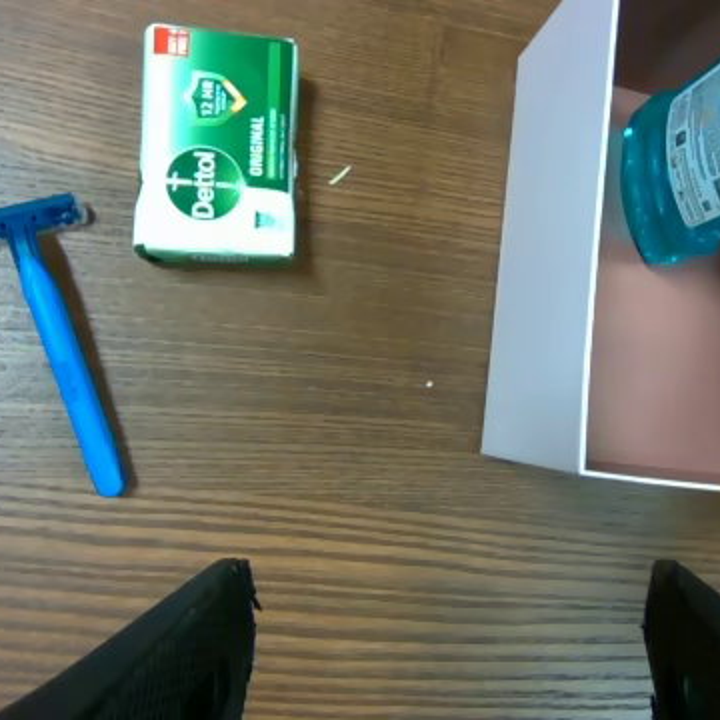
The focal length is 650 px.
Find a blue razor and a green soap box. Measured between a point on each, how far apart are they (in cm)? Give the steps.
Blue razor: pixel (63, 349), depth ≈ 23.2 cm
Green soap box: pixel (217, 145), depth ≈ 24.0 cm
Difference in the image plane ≈ 9.2 cm
Depth difference = 24.0 − 23.2 = 0.8 cm
Total distance = √(difference in the image plane² + depth difference²) = √(9.2² + 0.8²) = 9.2 cm
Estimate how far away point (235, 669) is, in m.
0.088
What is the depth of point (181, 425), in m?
0.256
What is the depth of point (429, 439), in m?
0.284
